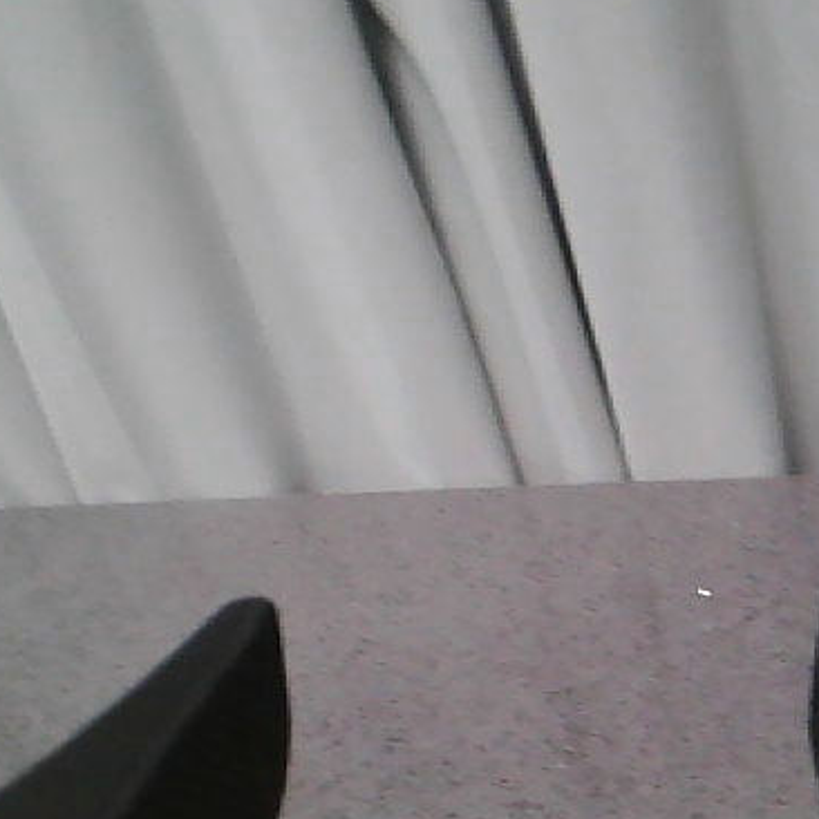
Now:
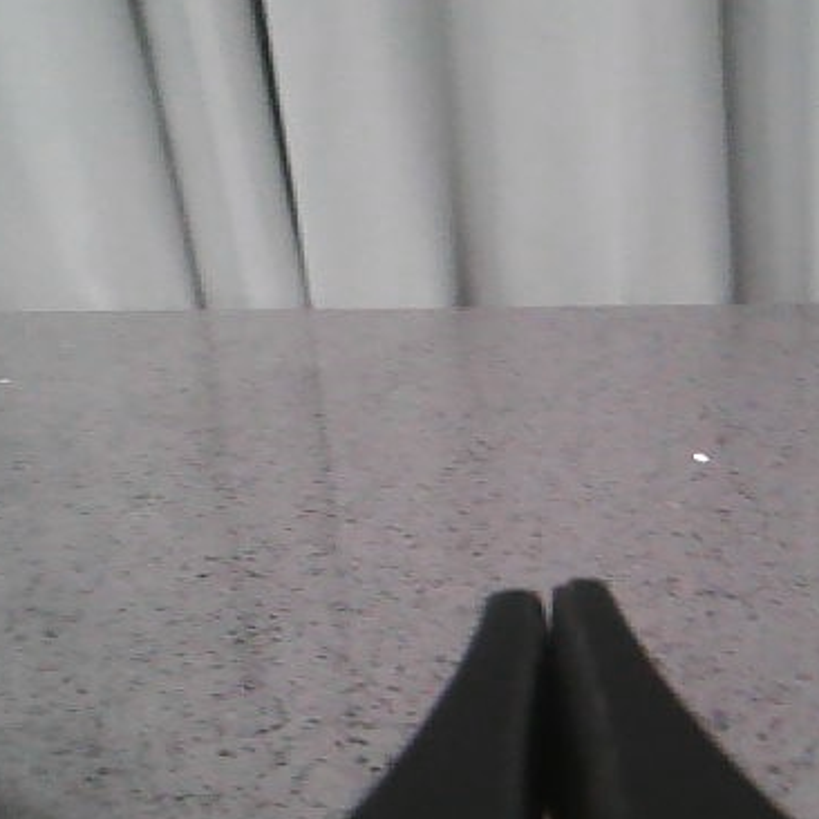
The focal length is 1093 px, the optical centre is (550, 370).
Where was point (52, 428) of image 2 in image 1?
[411, 679]
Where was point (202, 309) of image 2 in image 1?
[521, 485]
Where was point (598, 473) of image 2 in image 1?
out of view
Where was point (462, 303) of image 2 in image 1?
[793, 469]
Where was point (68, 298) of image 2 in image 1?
[389, 473]
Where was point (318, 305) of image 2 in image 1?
[639, 477]
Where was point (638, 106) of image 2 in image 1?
out of view
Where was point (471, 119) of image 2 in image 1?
[787, 272]
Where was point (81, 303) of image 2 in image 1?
[402, 477]
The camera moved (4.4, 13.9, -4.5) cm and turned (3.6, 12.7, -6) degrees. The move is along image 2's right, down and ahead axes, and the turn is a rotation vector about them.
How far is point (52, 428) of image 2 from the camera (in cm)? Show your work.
In image 1: (411, 679)
Lens distortion: small
Corrected for the turn = (411, 679) rotated by (-3.6, -12.7, 6) degrees = (109, 745)
Shift in y = 745 - 428 = 317 px
Pixels from centre = 745 - 370 = 375 px
Depth = (focal length * move down - pixels from centre * move ahead) / shift = (1093 * 13.9 - 375 * (-4.5)) / 317 = (15192.7 - (-1687.5)) / 317 = 16880.2 / 317 = 53.2 cm
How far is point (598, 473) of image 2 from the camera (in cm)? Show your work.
In image 1: out of view, so can't triangulate
Depth ~ 44.7 cm
